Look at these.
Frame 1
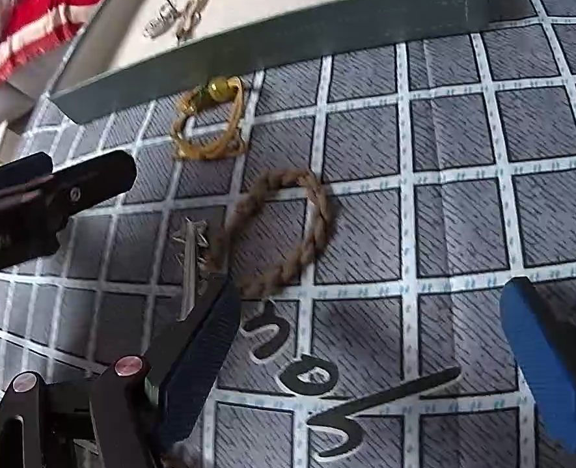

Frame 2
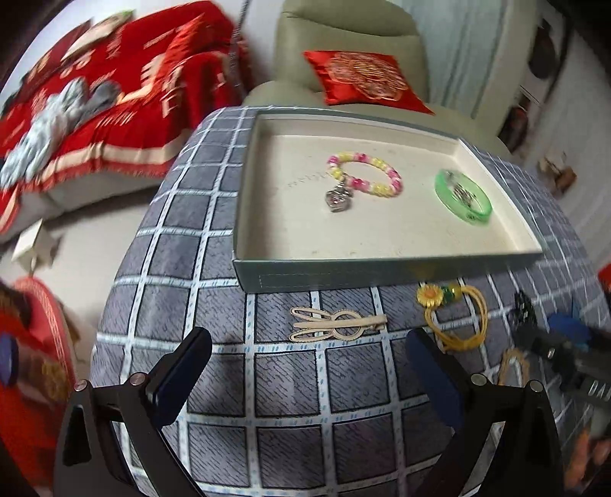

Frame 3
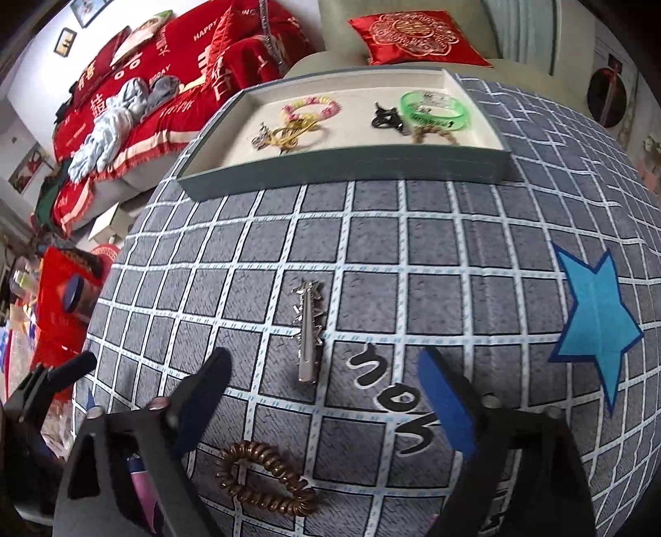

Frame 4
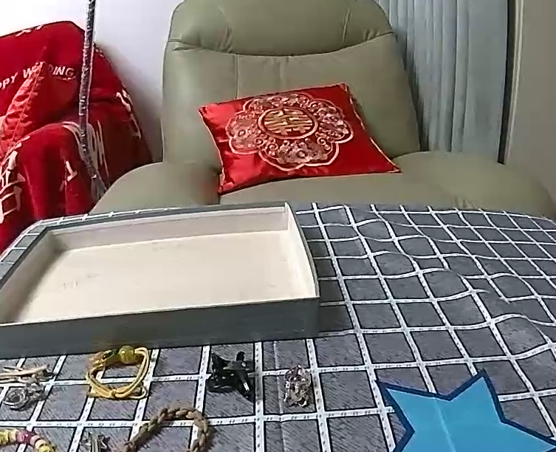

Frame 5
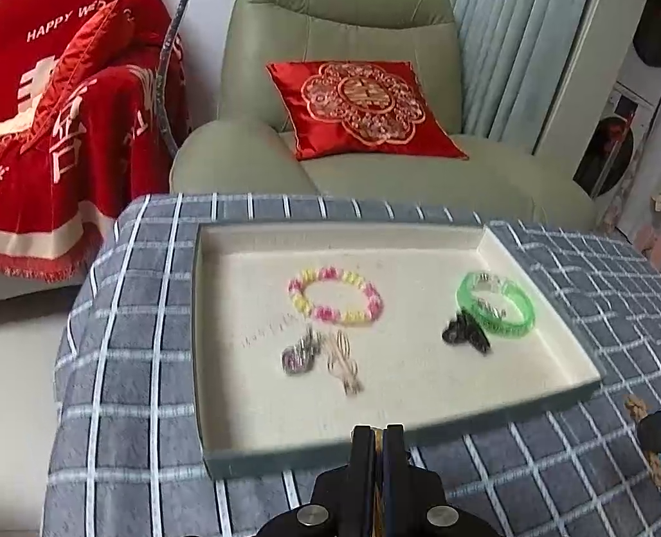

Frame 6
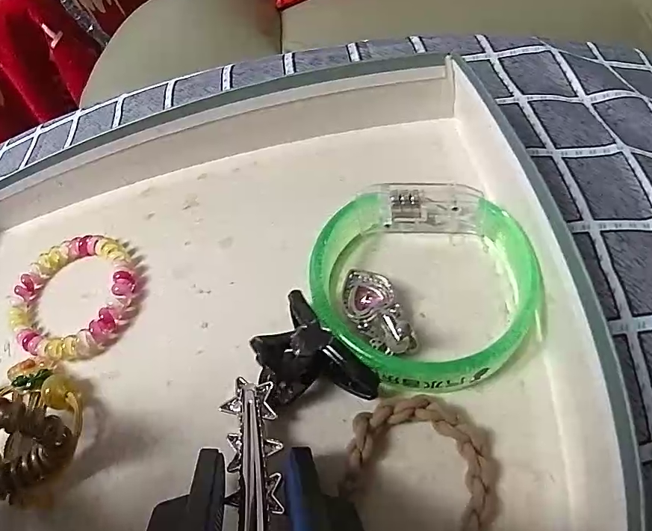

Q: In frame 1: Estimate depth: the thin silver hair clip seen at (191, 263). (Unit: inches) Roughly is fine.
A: 7 in
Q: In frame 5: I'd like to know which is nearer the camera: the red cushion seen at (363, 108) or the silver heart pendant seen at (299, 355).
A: the silver heart pendant
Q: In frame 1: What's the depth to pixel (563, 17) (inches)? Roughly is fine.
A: 6 in
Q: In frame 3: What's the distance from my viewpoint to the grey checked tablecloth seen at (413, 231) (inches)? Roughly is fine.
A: 6 in
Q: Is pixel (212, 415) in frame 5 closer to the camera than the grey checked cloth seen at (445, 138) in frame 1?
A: no
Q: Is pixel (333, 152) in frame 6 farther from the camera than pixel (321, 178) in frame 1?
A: yes
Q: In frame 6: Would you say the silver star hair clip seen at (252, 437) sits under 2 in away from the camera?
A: no
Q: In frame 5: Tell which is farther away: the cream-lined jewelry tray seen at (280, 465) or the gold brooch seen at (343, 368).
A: the gold brooch
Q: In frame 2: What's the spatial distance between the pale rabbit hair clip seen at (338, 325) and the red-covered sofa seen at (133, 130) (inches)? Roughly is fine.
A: 35 in
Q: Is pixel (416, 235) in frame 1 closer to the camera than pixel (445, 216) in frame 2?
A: yes
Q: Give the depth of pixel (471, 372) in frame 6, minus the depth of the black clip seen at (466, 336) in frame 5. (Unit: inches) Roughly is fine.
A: -7 in
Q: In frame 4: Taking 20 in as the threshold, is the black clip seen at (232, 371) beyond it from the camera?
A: no
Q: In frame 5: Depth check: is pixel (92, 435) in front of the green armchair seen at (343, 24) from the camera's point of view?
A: yes
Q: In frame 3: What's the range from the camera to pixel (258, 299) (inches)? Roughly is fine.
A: 6 in
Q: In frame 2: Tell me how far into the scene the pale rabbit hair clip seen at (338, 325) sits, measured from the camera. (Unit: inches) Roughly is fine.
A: 5 in
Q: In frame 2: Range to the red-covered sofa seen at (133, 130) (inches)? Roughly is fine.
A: 22 in
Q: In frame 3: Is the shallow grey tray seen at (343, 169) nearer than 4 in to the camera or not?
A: no
